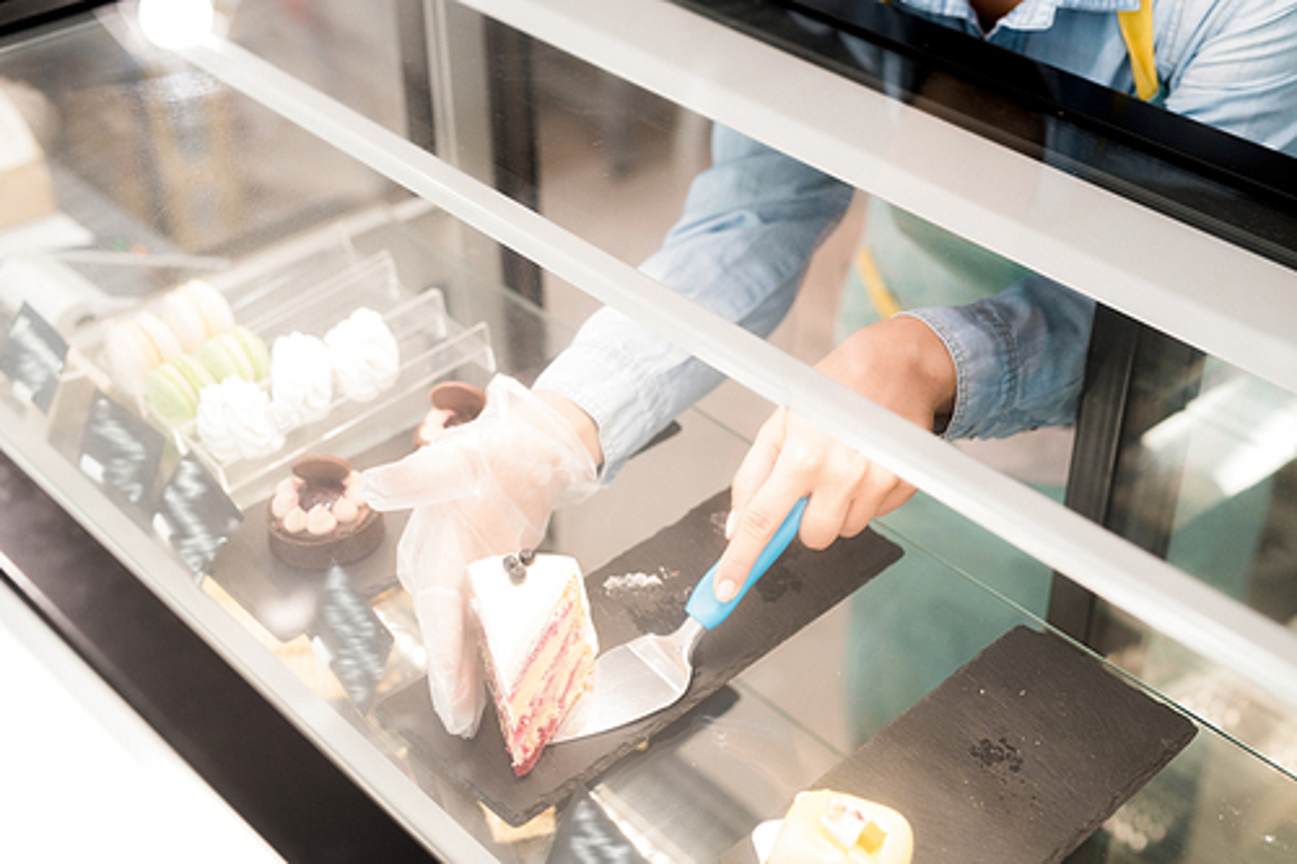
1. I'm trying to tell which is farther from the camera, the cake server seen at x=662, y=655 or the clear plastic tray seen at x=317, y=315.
the clear plastic tray
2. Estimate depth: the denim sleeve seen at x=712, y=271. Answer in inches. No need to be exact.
~39 inches
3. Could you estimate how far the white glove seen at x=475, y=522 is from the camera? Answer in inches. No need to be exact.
~38 inches
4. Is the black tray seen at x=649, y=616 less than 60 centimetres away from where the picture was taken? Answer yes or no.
no
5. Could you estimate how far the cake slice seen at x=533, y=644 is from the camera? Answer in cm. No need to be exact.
~93 centimetres
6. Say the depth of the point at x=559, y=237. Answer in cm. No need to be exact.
~94 centimetres
